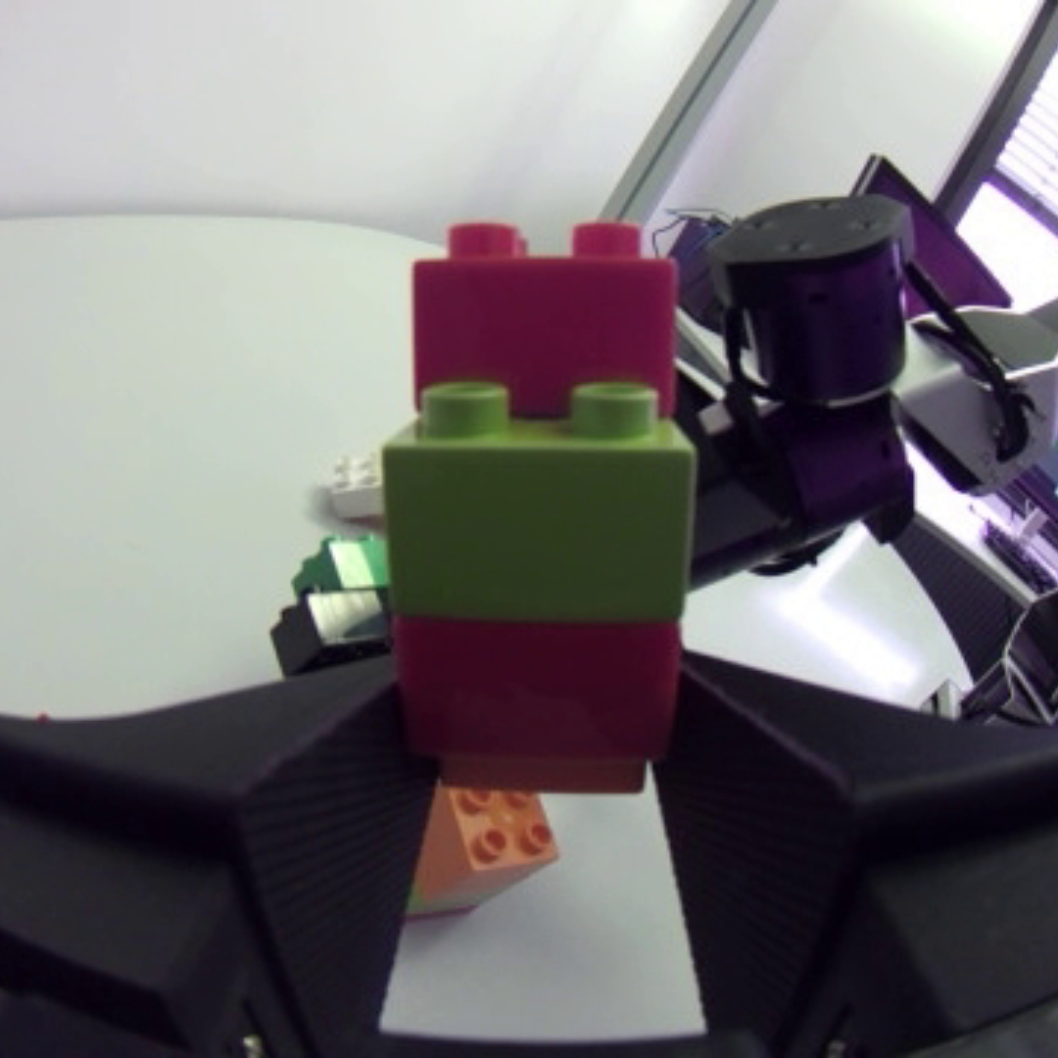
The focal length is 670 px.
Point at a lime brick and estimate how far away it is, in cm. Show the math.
Position in the image: (536, 504)
Endpoints: (386, 502), (692, 502)
Size in the image = 692 − 386 = 306 px
Real size ≈ 3.3 cm
Distance = focal length × real size / size in the image = 670 × 3.3 / 306 = 7.2 cm
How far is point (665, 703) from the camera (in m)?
0.078
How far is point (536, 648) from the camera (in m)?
0.077
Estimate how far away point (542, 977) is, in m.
0.202
